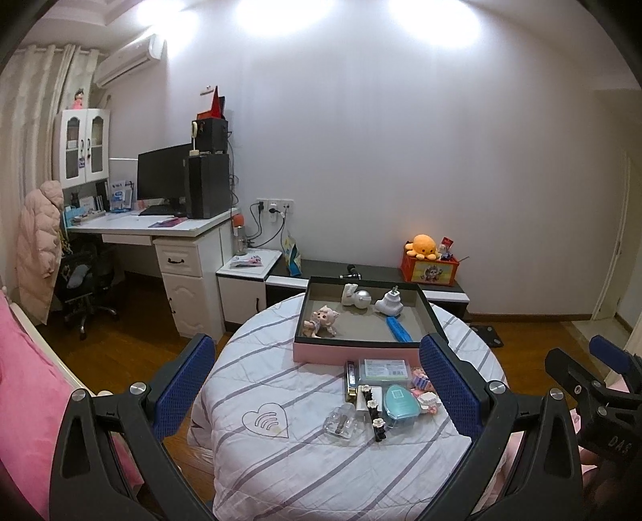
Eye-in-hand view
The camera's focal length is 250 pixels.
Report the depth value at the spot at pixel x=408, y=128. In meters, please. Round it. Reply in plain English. Somewhere near 1.2m.
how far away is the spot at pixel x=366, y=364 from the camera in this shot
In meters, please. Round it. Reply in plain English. 0.4m from the camera.
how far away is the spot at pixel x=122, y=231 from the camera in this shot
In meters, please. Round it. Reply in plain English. Its depth is about 1.1m.
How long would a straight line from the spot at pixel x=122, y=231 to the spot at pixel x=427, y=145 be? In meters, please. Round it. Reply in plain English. I get 1.9m.
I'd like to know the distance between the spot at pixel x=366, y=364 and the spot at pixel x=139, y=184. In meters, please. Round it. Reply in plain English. About 1.9m.
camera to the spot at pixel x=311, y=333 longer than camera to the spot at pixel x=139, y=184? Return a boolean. false
